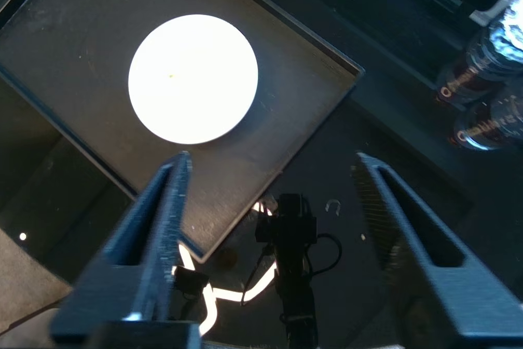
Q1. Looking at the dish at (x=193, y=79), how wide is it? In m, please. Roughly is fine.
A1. 0.12 m

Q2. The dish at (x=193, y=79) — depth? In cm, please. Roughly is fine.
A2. 32 cm

